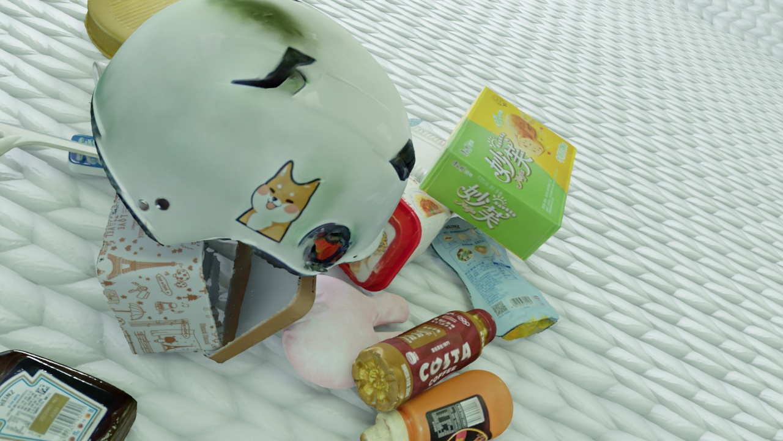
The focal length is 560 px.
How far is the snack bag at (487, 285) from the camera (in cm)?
70.8
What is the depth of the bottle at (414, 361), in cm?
54.9
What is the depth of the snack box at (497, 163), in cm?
71.3
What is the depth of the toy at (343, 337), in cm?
56.1
